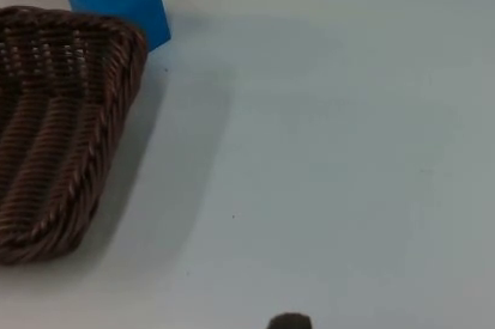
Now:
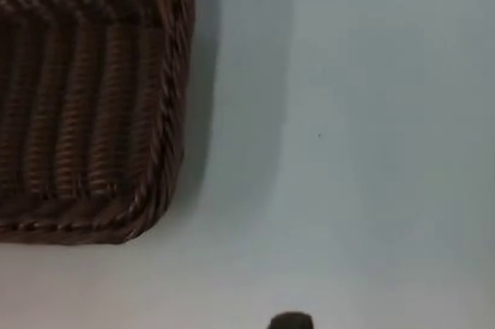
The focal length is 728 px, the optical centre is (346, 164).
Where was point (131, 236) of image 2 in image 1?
[27, 259]
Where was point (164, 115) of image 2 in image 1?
[91, 156]
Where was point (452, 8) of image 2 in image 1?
[375, 125]
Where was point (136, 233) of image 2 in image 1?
[32, 257]
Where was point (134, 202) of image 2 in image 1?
[39, 226]
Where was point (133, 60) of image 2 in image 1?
[68, 127]
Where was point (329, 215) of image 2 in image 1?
[233, 285]
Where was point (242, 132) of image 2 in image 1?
[161, 203]
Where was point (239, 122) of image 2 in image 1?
[159, 194]
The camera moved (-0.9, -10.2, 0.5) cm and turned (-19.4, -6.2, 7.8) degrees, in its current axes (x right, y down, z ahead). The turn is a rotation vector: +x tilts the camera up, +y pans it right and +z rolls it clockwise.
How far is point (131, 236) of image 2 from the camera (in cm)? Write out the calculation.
Same point in image 1: (27, 259)
Lens distortion: small
With the camera's turn undone = (27, 259) rotated by (19.4, 6.2, -7.8) degrees = (115, 48)
Shift in y = 48 - 236 = -188 px
Pixels from centre = 48 - 164 = -116 px
Depth = (focal length * move down - pixels from centre * move ahead) / shift = (728 * (-10.2) - (-116) * 0.5) / (-188) = (-7425.6 - (-58)) / (-188) = -7367.6 / (-188) = 39.2 cm
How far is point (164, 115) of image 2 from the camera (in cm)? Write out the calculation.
Same point in image 1: (91, 156)
Lens distortion: small
With the camera's turn undone = (91, 156) rotated by (19.4, 6.2, -7.8) degrees = (150, -65)
Shift in y = -65 - 115 = -180 px
Pixels from centre = -65 - 164 = -229 px
Depth = (focal length * move down - pixels from centre * move ahead) / shift = (728 * (-10.2) - (-229) * 0.5) / (-180) = (-7425.6 - (-114.5)) / (-180) = -7311.1 / (-180) = 40.6 cm
